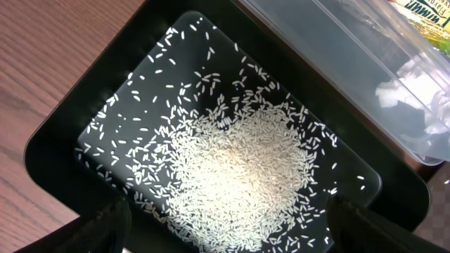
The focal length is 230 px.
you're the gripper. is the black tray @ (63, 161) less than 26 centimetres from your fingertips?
yes
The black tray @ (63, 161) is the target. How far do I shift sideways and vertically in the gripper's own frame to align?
13.9 centimetres to the left, then 4.0 centimetres down
